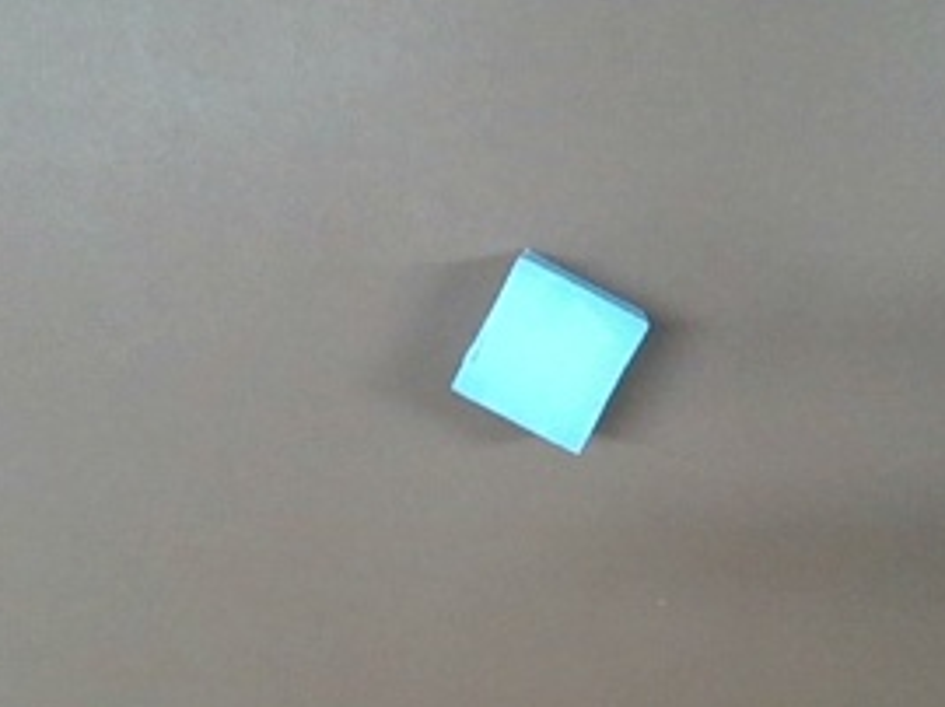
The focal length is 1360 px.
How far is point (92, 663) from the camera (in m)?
0.65
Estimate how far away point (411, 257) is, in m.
0.60
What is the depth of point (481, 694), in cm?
64.5
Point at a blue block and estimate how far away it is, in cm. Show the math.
Pixel: (554, 348)
Edge pixels: (516, 420), (587, 284)
Span in pixels = √((587 - 516)² + (420 - 284)²) = 153 px
Real span ≈ 6.3 cm
Distance = focal length · real span / span in pixels = 1360 · 6.3 / 153 = 56.0 cm
